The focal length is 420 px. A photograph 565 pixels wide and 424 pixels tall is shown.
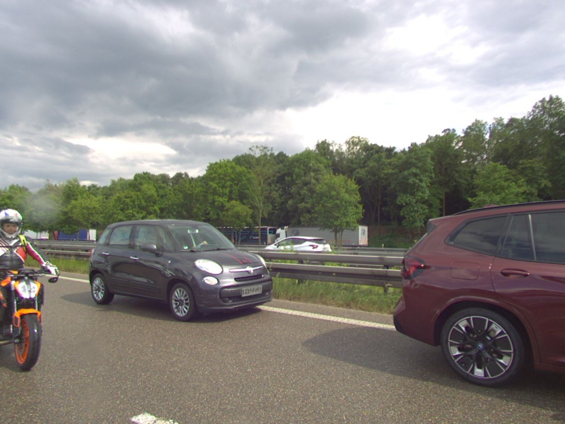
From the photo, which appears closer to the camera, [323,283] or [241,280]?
[241,280]

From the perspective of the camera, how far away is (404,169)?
66997mm

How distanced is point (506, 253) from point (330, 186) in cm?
4103

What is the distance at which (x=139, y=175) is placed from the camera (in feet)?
230

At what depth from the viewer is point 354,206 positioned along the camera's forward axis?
46.3m

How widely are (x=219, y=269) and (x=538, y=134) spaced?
70.2 meters

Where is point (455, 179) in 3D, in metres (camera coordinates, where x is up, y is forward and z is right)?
(5.55, 74.51, 30.27)

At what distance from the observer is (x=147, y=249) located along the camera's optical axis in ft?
22.8

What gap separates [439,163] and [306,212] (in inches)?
935

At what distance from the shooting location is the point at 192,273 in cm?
638

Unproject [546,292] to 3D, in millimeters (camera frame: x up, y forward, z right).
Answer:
(-644, 3482, 2163)

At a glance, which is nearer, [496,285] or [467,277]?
[496,285]

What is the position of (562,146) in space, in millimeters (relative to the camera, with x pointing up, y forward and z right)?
(8508, 57229, 37334)

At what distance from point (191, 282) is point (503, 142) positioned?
7909 centimetres

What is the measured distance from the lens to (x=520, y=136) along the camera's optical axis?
70716 millimetres

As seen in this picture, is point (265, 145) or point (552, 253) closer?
point (552, 253)

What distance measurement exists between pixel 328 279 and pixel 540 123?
220 feet

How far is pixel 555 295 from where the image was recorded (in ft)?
11.4

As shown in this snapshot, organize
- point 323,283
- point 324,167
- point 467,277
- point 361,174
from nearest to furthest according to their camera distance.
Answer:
point 467,277, point 323,283, point 361,174, point 324,167

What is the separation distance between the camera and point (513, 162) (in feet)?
232

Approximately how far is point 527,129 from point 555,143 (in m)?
10.7

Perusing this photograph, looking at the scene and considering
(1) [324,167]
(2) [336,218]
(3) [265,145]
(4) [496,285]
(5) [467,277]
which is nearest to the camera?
(4) [496,285]

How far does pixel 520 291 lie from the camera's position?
3.60 metres
